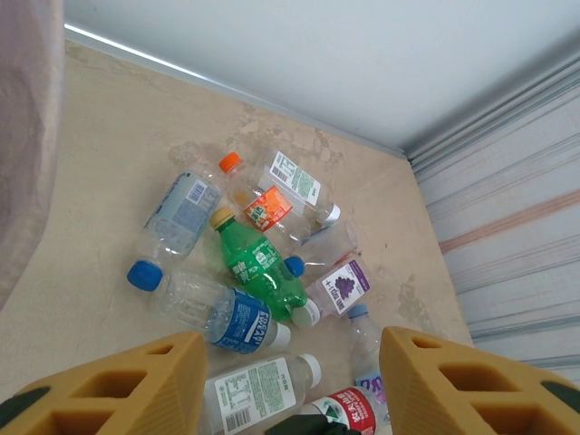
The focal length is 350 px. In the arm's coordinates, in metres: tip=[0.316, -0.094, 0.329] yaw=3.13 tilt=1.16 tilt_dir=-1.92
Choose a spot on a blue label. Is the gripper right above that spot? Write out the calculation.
Blue label: at (245, 334)
Where the gripper would land: (67, 412)
Offset right in the image ≈ 0.138 m
Offset up in the image ≈ 0.079 m
Image right, in the arm's axes = (cos(yaw), sin(yaw)) = (cos(3.13), sin(3.13)) = (-1.000, 0.012)
Image up, in the arm's axes = (-sin(yaw), cos(yaw)) = (-0.012, -1.000)
Move = offset right × image right + offset up × image up = 0.138 × (-1.000, 0.012) + 0.079 × (-0.012, -1.000) = (-0.139, -0.077) m
New position = tip + move = (0.316, -0.094) + (-0.139, -0.077) = (0.177, -0.171) m
Length of the move = √((-0.139)² + (-0.077)²) = 0.159 m
Lined up (within 0.02 m)? 0.159 ≥ 0.02, so no
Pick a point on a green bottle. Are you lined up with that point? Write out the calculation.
Green bottle: at (250, 256)
Where the gripper would land: (67, 412)
Offset right in the image ≈ 0.137 m
Offset up in the image ≈ 0.171 m
Image right, in the arm's axes = (cos(yaw), sin(yaw)) = (cos(3.13), sin(3.13)) = (-1.000, 0.012)
Image up, in the arm's axes = (-sin(yaw), cos(yaw)) = (-0.012, -1.000)
Move = offset right × image right + offset up × image up = 0.137 × (-1.000, 0.012) + 0.171 × (-0.012, -1.000) = (-0.139, -0.169) m
New position = tip + move = (0.316, -0.094) + (-0.139, -0.169) = (0.177, -0.263) m
Length of the move = √((-0.139)² + (-0.169)²) = 0.219 m
Lined up (within 0.02 m)? 0.219 ≥ 0.02, so no
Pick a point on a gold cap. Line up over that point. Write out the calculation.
Gold cap: at (224, 213)
Where the gripper would land: (67, 412)
Offset right in the image ≈ 0.099 m
Offset up in the image ≈ 0.221 m
Image right, in the arm's axes = (cos(yaw), sin(yaw)) = (cos(3.13), sin(3.13)) = (-1.000, 0.012)
Image up, in the arm's axes = (-sin(yaw), cos(yaw)) = (-0.012, -1.000)
Move = offset right × image right + offset up × image up = 0.099 × (-1.000, 0.012) + 0.221 × (-0.012, -1.000) = (-0.102, -0.220) m
New position = tip + move = (0.316, -0.094) + (-0.102, -0.220) = (0.214, -0.314) m
Length of the move = √((-0.102)² + (-0.220)²) = 0.242 m
Lined up before the move (within 0.02 m)? 0.242 ≥ 0.02, so no
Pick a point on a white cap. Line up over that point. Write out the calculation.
White cap: at (304, 316)
Where the gripper would land: (67, 412)
Offset right in the image ≈ 0.240 m
Offset up in the image ≈ 0.123 m
Image right, in the arm's axes = (cos(yaw), sin(yaw)) = (cos(3.13), sin(3.13)) = (-1.000, 0.012)
Image up, in the arm's axes = (-sin(yaw), cos(yaw)) = (-0.012, -1.000)
Move = offset right × image right + offset up × image up = 0.240 × (-1.000, 0.012) + 0.123 × (-0.012, -1.000) = (-0.241, -0.120) m
New position = tip + move = (0.316, -0.094) + (-0.241, -0.120) = (0.075, -0.214) m
Length of the move = √((-0.241)² + (-0.120)²) = 0.269 m
Lined up before the move (within 0.02 m)? 0.269 ≥ 0.02, so no
